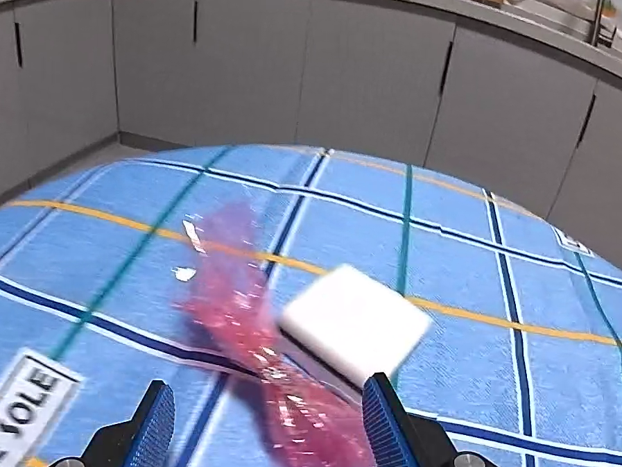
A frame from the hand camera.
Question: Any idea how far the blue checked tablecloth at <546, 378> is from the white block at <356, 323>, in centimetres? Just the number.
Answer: 12.3

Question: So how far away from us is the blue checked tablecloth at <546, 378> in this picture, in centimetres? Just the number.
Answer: 19.8

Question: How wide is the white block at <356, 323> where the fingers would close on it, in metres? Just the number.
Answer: 0.057

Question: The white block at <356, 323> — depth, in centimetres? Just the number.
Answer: 19.1

